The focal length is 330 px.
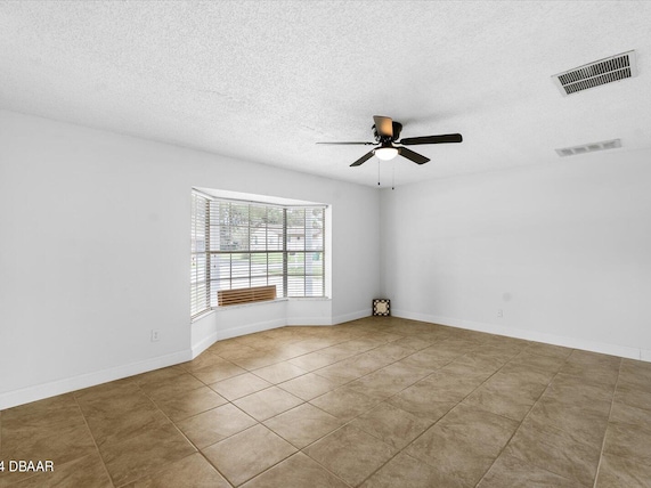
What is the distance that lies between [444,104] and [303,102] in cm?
123

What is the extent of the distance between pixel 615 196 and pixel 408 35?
413cm

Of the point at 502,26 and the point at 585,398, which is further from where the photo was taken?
the point at 585,398

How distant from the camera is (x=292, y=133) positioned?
3.66 meters

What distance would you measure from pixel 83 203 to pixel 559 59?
4333mm

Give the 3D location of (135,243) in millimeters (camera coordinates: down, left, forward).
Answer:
(-7, 2167, 3767)

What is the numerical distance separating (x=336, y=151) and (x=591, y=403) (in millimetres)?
3745

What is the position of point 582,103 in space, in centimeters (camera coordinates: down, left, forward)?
(-123, -224, 286)

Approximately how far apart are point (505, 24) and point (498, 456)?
2.74 m

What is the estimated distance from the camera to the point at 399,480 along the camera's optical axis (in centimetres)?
202

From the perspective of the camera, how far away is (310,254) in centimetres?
617

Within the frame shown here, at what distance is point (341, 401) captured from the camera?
305cm

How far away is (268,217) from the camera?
5.85m

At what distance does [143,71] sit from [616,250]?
18.6 ft

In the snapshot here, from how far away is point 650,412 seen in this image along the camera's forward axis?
2.85m

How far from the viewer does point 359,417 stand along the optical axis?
2757 mm

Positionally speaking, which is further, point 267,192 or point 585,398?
point 267,192

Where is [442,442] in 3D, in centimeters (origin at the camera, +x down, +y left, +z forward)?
(146, -86, 240)

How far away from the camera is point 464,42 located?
6.65ft

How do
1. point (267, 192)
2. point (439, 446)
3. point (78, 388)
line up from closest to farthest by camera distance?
point (439, 446) < point (78, 388) < point (267, 192)

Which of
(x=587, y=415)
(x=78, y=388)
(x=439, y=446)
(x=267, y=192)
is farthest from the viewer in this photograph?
(x=267, y=192)

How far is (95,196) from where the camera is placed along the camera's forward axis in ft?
11.5
